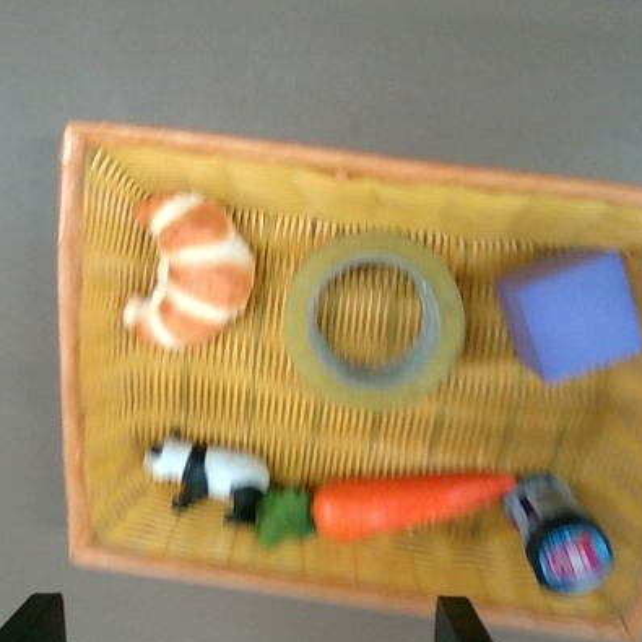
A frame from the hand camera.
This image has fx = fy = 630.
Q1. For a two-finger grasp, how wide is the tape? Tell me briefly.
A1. That'd be about 10.8 cm.

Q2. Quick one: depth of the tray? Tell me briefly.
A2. The depth is 34.9 cm.

